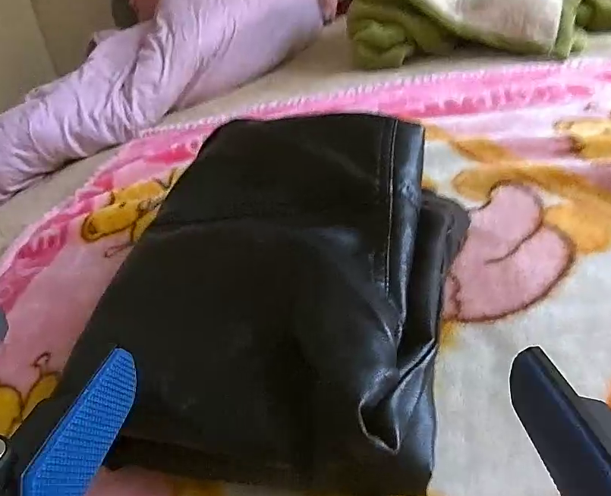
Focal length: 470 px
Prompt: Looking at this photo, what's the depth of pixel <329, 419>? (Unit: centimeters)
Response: 17 cm

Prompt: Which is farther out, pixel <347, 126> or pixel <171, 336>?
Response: pixel <347, 126>

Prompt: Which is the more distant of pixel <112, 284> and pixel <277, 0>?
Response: pixel <277, 0>

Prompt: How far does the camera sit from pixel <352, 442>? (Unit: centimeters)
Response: 16 cm

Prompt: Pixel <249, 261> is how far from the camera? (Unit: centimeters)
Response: 25 cm

